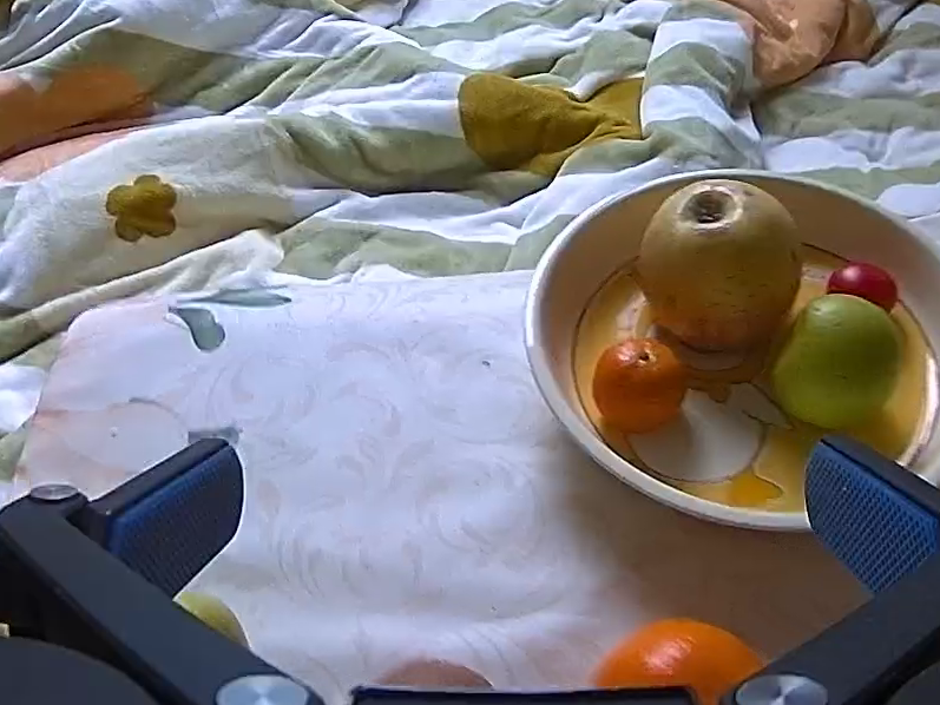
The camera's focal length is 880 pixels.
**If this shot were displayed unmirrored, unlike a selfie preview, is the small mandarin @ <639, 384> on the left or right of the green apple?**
Left.

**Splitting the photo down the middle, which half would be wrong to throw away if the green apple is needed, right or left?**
Right.

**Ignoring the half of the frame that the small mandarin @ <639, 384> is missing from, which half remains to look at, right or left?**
Right.

